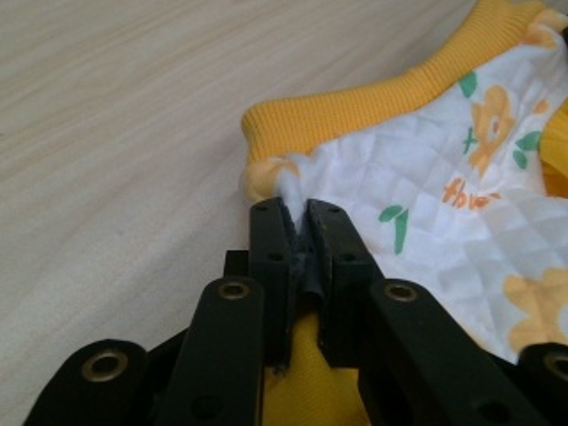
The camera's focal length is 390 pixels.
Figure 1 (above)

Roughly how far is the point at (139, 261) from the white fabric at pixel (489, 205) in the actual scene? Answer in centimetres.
~11.7 cm.
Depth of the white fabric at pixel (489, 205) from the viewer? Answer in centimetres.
~12.6 cm.
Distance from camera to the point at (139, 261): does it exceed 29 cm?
No.
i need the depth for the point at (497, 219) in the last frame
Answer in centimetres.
~11.9 cm.
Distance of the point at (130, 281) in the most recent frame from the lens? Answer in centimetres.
~12.7 cm.
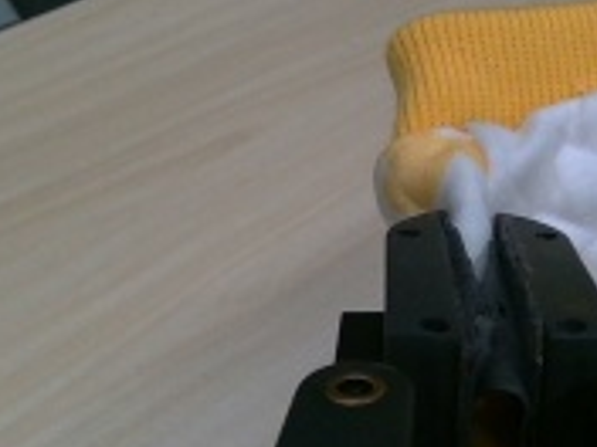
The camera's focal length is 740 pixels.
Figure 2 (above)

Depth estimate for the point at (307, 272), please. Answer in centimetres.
~26.1 cm.
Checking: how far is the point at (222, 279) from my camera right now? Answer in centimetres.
~26.2 cm.
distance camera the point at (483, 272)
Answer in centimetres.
~9.5 cm.
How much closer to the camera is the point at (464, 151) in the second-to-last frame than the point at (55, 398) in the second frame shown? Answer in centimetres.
12.6 cm.
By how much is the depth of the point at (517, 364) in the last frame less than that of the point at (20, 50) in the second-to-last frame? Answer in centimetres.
7.7 cm.
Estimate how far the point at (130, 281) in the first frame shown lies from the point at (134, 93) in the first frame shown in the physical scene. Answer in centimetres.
~8.0 cm.
